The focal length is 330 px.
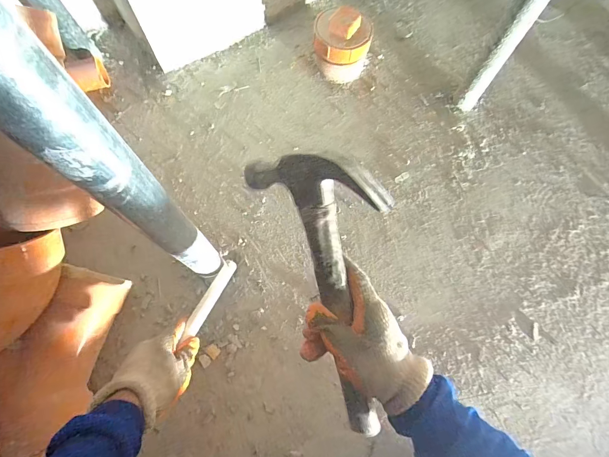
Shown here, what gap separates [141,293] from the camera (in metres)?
0.574

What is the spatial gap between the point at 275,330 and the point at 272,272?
0.338ft

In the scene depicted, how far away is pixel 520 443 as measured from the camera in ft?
1.750

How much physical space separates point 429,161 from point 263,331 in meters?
0.473

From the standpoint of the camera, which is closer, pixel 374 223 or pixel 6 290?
pixel 6 290

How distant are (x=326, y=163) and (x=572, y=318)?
1.993 ft

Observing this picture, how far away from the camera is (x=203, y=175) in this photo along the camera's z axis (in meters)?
0.654

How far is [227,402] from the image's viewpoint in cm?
53.3

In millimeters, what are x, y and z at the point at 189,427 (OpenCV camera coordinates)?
(-184, 318, 520)

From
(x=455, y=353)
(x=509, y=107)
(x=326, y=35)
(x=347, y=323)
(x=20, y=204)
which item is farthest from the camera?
(x=509, y=107)

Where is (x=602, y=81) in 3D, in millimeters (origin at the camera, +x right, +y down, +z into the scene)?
(675, -333, 736)

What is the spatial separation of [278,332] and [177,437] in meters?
0.222

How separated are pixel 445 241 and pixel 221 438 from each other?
52.2 centimetres

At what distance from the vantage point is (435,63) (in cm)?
75.6

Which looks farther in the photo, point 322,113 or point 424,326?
point 322,113

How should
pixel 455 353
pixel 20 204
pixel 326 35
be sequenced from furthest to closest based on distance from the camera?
pixel 326 35, pixel 455 353, pixel 20 204

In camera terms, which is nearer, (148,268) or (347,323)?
(347,323)

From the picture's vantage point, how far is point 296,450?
1.684ft

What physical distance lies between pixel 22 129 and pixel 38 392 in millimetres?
442

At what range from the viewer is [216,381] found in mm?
540

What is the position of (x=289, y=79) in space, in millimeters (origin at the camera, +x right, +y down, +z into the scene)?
(-33, -333, 728)

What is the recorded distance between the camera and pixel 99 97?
0.695m

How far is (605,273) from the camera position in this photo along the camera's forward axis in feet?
2.005
